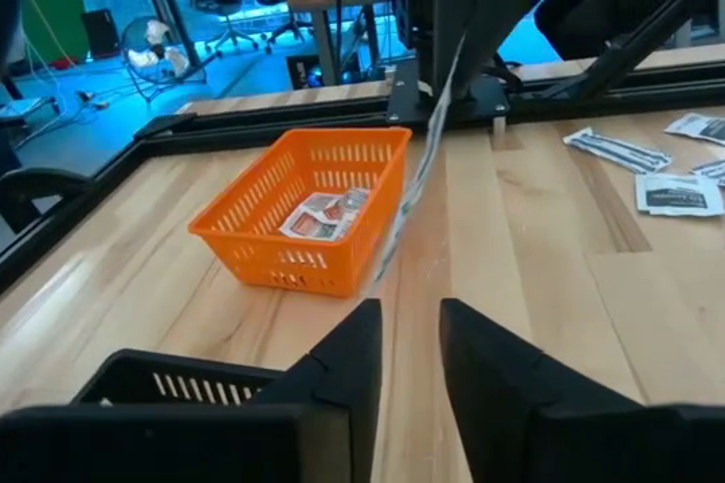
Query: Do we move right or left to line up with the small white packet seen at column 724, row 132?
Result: Right
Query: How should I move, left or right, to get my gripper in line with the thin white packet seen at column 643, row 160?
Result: Right
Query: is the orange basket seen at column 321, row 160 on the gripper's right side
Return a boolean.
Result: False
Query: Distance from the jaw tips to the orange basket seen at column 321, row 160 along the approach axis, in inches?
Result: 11.8 in
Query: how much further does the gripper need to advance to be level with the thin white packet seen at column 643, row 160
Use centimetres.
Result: 28.2 cm
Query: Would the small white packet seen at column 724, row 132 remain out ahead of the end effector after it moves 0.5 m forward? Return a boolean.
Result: False
